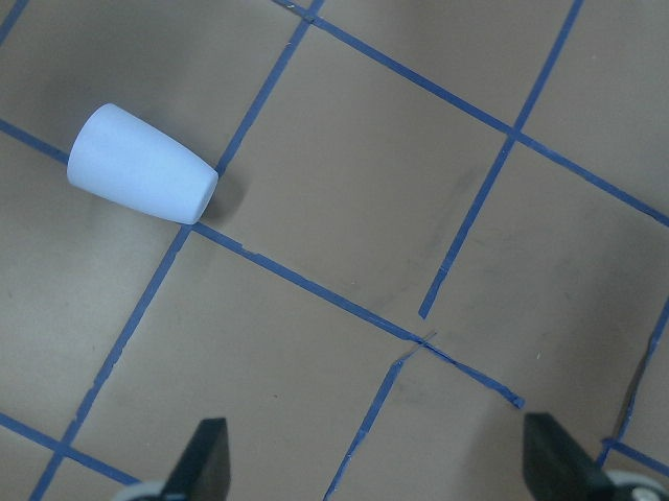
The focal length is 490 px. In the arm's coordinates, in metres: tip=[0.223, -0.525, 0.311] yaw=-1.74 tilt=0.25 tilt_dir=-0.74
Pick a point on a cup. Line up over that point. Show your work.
Cup: pixel (123, 161)
Where the gripper would land: (309, 345)
Gap right in the picture: about -0.153 m
Gap up in the picture: about 0.159 m
Picture right, in the arm's axes = (cos(yaw), sin(yaw)) = (cos(-1.74), sin(-1.74)) = (-0.168, -0.986)
Picture up, in the arm's axes = (-sin(yaw), cos(yaw)) = (0.986, -0.168)
Move = gap right * picture right + gap up * picture up = -0.153 * (-0.168, -0.986) + 0.159 * (0.986, -0.168) = (0.182, 0.124) m
New position = tip + move = (0.223, -0.525) + (0.182, 0.124) = (0.405, -0.401) m
Distance to move = sqrt(0.182^2 + 0.124^2) = 0.220 m
Lined up before the move (within 0.02 m)? 0.220 >= 0.02, so no
